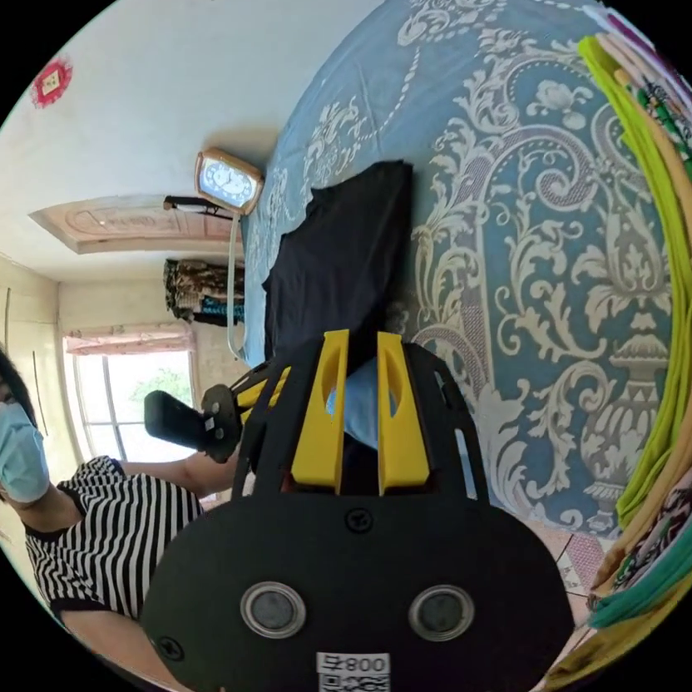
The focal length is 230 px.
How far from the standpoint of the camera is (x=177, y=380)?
3573mm

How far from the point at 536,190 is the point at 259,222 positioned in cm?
131.7

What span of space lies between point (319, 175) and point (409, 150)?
0.355 metres

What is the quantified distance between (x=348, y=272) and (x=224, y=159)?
125.5 centimetres

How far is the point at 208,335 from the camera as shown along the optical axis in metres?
3.598

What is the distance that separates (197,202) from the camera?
142.3 cm

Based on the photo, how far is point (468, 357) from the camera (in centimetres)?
22.0

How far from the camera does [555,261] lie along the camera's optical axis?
0.451 feet

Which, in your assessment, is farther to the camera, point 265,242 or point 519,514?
point 265,242

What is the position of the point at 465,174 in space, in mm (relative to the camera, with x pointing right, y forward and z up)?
(132, 199, 194)

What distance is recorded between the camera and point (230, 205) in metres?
1.362

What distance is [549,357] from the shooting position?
14.9cm

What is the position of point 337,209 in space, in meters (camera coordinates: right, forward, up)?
(-0.020, 0.412, 0.267)

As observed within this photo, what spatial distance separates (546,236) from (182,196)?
2.132 m

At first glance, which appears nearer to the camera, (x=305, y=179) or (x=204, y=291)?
(x=305, y=179)

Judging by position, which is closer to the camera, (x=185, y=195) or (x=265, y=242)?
(x=265, y=242)

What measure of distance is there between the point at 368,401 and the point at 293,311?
399mm

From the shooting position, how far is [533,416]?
159 millimetres

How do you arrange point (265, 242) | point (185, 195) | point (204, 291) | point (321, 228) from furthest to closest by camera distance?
point (204, 291) > point (185, 195) > point (265, 242) > point (321, 228)

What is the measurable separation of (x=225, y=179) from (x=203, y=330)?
3.032 metres

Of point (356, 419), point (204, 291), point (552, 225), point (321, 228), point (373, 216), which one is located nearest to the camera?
point (552, 225)

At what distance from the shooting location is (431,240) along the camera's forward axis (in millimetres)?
255

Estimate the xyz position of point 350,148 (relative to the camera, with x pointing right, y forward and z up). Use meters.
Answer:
(0.003, 0.400, 0.429)
